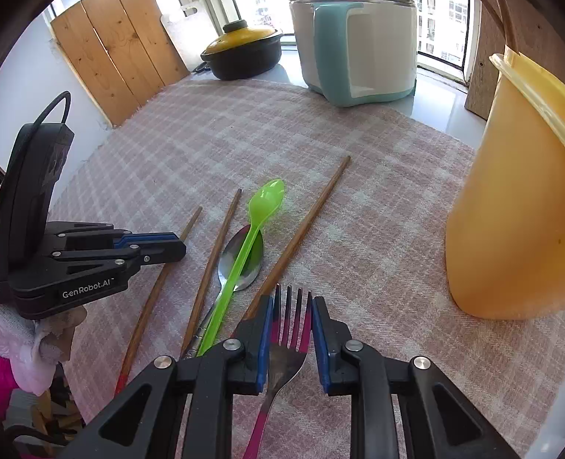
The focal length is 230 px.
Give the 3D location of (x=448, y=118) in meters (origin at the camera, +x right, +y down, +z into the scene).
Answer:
(0.217, -0.152, 0.215)

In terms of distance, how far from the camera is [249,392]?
6.3 centimetres

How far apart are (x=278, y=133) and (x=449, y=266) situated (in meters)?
0.22

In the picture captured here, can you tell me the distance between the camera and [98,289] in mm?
97

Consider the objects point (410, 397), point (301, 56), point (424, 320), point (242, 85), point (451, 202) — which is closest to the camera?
point (410, 397)

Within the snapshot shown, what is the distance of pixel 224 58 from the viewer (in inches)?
12.63

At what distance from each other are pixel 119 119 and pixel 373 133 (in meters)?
0.63

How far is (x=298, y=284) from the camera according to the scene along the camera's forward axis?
0.504ft

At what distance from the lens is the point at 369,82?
213 millimetres

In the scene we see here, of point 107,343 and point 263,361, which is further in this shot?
point 107,343

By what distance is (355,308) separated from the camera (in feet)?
0.45

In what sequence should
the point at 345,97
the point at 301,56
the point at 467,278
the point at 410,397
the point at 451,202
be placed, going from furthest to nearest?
the point at 301,56, the point at 345,97, the point at 451,202, the point at 467,278, the point at 410,397

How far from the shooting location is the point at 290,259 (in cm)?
16.4

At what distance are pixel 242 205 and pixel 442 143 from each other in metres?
0.22

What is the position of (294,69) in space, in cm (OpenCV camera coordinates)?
(2.1, -30.5, 35.3)

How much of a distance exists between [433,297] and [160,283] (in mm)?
220

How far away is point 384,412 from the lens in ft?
0.14

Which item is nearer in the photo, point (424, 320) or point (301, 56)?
point (424, 320)

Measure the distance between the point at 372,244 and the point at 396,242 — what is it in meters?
0.02

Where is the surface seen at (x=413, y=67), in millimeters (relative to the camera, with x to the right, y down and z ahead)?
(168, -217, 204)

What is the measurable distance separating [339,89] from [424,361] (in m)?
0.24

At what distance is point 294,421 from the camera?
10.5 centimetres

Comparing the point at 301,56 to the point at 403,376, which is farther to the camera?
the point at 301,56
